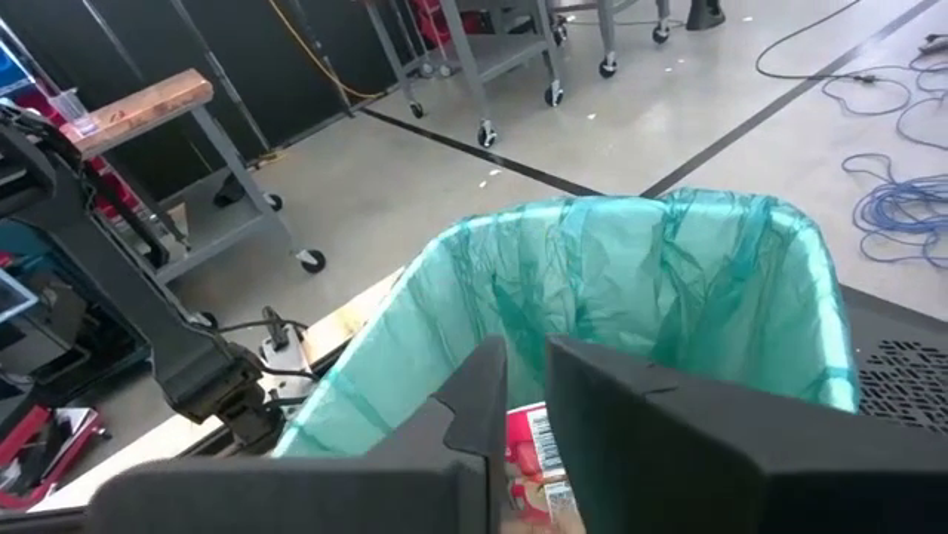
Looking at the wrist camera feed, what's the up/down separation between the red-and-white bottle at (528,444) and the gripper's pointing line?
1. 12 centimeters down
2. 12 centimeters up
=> 1
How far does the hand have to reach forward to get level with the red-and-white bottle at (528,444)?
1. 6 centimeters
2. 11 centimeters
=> 2
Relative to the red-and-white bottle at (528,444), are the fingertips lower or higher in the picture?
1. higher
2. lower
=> 1
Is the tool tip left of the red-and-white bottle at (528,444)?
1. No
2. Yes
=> 2
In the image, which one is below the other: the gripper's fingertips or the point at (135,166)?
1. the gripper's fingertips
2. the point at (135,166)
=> 1
